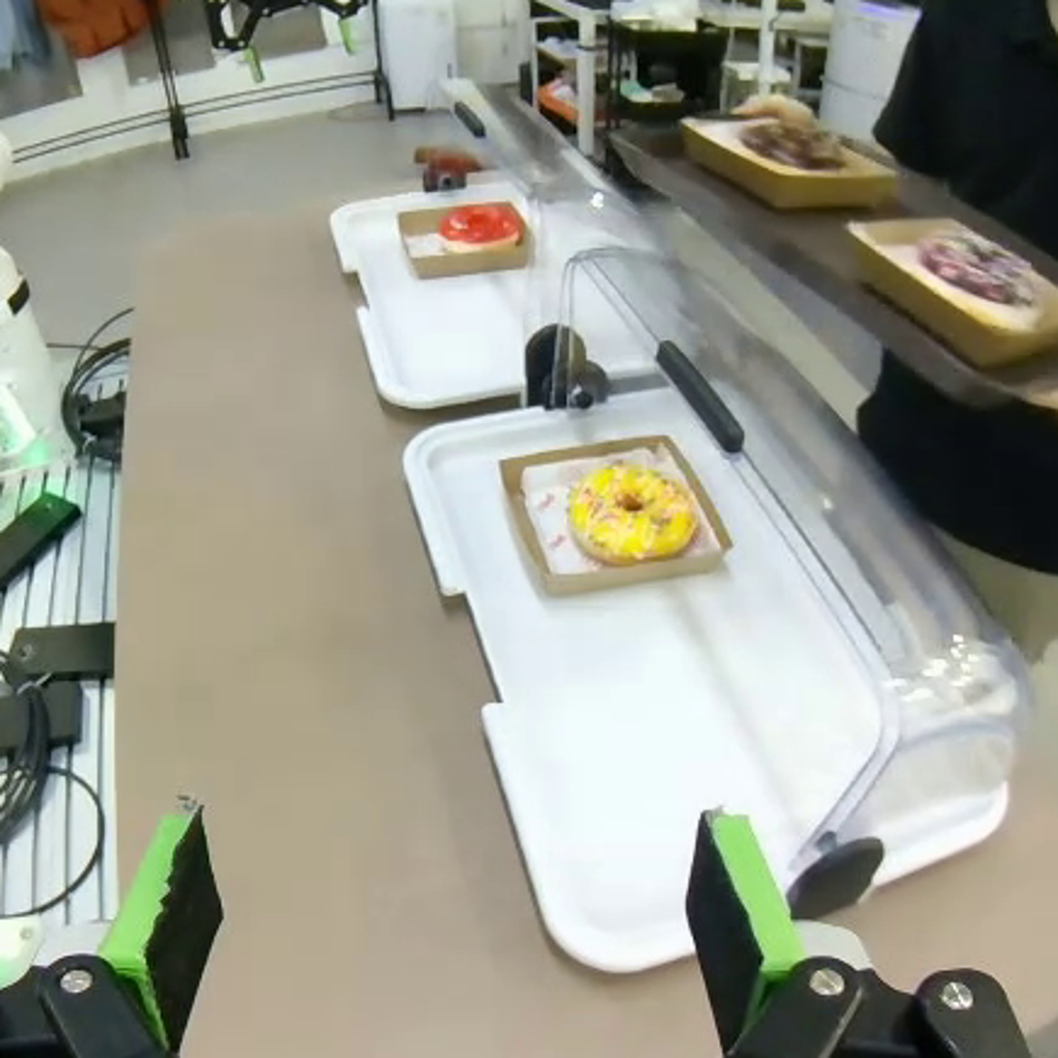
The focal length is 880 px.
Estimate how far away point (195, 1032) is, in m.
0.432
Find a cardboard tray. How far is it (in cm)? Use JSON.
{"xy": [687, 565], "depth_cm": 60.2}
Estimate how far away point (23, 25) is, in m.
3.098
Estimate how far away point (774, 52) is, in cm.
301.2
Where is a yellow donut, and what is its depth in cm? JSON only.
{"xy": [633, 516], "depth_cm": 62.0}
